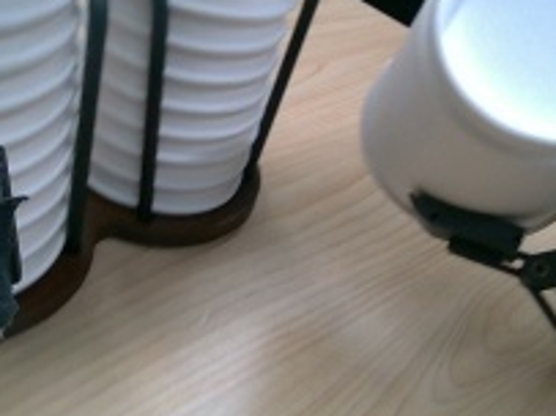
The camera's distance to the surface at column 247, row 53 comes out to 231 mm.
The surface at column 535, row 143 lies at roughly 150 mm from the camera.
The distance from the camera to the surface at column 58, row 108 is 190 mm.
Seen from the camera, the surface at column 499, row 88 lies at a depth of 151 mm.
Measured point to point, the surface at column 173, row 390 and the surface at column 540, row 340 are 177 mm apart.
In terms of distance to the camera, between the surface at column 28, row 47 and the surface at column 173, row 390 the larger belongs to the surface at column 173, row 390.
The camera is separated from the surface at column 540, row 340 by 294 mm.
